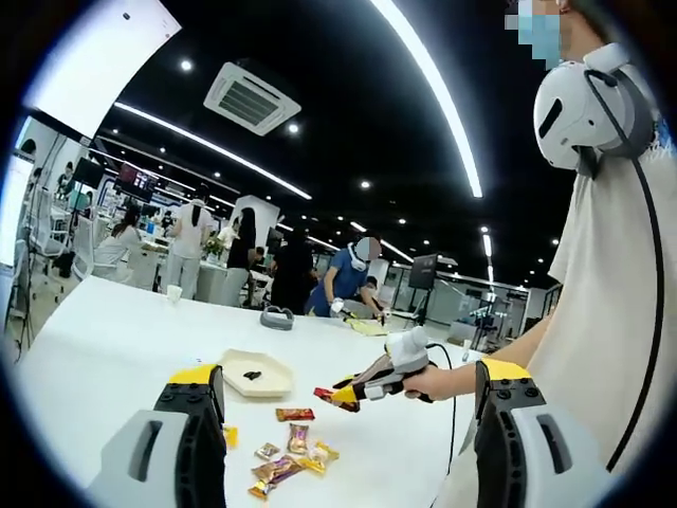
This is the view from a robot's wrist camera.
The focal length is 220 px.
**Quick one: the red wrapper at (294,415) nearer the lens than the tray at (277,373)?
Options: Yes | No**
Yes

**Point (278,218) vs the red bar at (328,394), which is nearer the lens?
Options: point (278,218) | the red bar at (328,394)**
the red bar at (328,394)

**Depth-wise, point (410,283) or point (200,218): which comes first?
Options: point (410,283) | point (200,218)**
point (200,218)

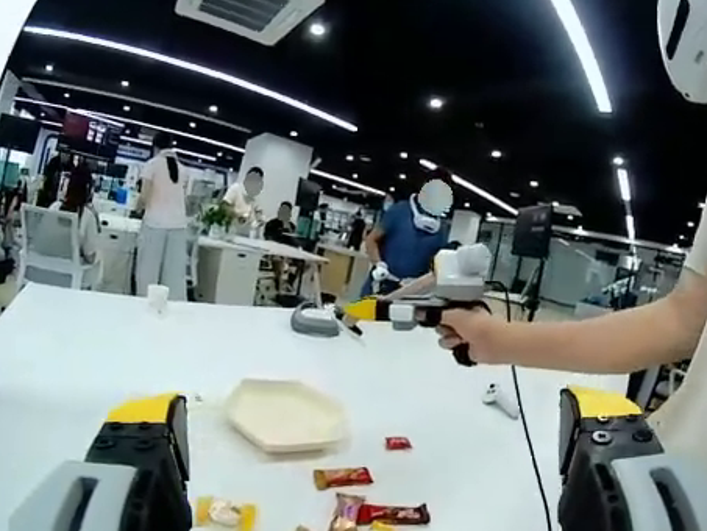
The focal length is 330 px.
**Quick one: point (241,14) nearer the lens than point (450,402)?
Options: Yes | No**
No

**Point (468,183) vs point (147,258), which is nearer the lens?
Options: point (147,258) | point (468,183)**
point (147,258)

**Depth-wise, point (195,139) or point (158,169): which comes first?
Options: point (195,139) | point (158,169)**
point (158,169)

